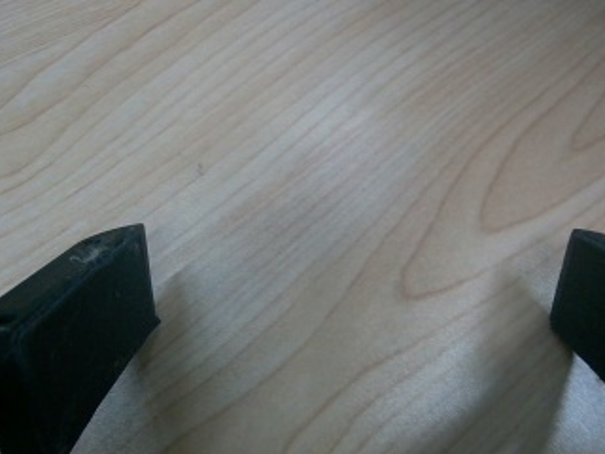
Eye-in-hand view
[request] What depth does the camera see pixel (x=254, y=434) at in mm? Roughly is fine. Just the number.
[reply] 85
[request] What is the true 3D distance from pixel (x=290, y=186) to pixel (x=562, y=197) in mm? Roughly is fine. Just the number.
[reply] 73
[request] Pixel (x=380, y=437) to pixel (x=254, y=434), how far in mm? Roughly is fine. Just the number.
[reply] 26
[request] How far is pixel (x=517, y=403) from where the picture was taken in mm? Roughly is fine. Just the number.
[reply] 86
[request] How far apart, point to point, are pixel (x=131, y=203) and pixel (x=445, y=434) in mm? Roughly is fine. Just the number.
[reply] 93
